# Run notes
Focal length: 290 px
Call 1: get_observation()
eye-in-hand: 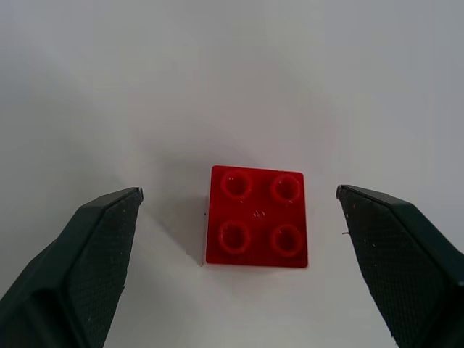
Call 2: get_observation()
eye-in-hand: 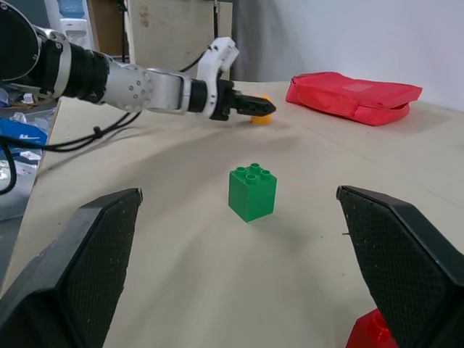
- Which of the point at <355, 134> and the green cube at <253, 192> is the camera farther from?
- The point at <355, 134>
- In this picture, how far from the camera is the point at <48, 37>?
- About 11.1 in
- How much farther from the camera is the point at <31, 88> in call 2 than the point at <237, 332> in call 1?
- 7.2 in
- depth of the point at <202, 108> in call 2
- About 16.8 in
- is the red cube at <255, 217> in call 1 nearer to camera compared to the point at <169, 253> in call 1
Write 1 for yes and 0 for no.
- 1
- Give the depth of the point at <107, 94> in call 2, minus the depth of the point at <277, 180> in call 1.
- 9.4 in
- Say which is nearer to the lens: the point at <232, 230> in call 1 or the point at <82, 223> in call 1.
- The point at <82, 223> in call 1
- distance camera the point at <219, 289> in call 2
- About 7.5 in
